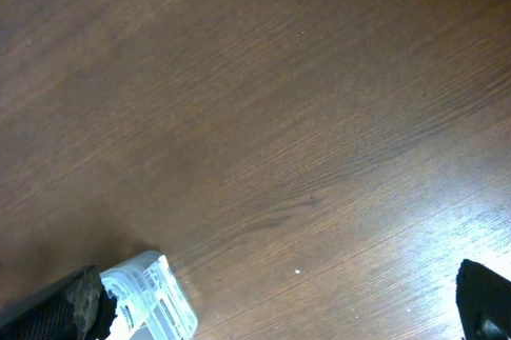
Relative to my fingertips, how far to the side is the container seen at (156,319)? 105 millimeters left
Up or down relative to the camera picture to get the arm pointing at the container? down
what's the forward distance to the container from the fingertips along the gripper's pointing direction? 157 millimeters
